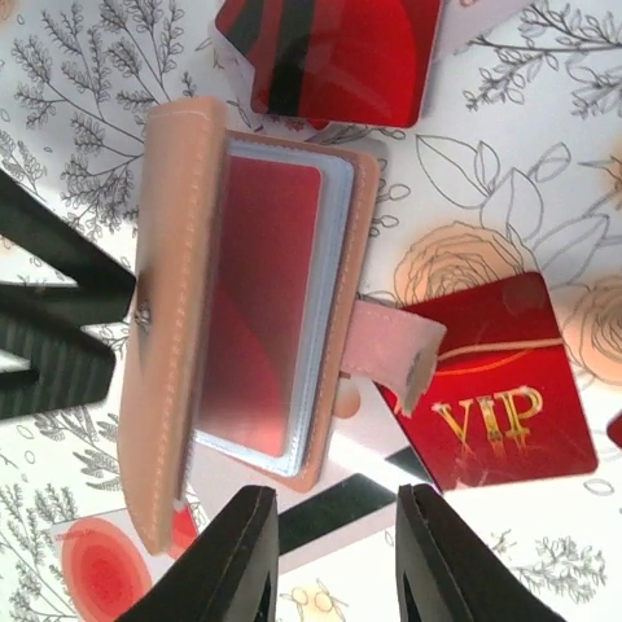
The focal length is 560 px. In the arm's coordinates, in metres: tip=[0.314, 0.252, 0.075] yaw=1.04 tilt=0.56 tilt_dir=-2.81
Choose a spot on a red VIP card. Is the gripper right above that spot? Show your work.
Red VIP card: at (496, 430)
Spot straight below the gripper: (450, 416)
Offset right in the image ≈ 0.013 m
Offset up in the image ≈ -0.003 m
Image right, in the arm's axes = (cos(yaw), sin(yaw)) = (cos(1.04), sin(1.04)) = (0.506, 0.862)
Image up, in the arm's axes = (-sin(yaw), cos(yaw)) = (-0.862, 0.506)
Move = offset right * image right + offset up * image up = 0.013 * (0.506, 0.862) + (-0.003) * (-0.862, 0.506) = (0.009, 0.010) m
Goal = tip + move = (0.314, 0.252) + (0.009, 0.010) = (0.323, 0.262) m
Distance to move = sqrt(0.009^2 + 0.010^2) = 0.013 m
Lined up (within 0.02 m)? 0.013 < 0.02, so yes
